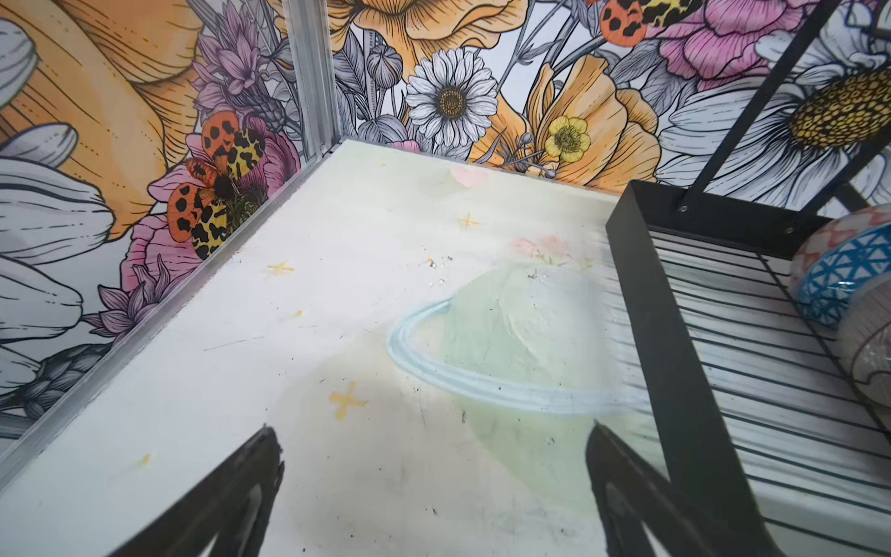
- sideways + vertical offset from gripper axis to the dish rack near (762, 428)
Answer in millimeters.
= 228 to the right, then 101 down
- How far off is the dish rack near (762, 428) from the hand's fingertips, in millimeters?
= 263
